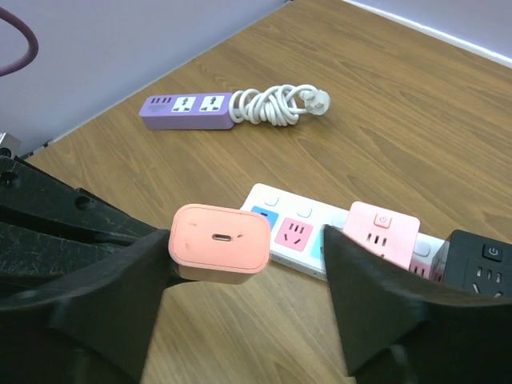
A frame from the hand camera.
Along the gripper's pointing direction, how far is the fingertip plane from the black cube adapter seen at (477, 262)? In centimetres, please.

roughly 3.2 cm

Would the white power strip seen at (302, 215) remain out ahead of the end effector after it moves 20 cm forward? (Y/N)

N

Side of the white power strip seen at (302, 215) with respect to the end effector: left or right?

right

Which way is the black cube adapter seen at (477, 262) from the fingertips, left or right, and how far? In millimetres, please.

right 174 mm

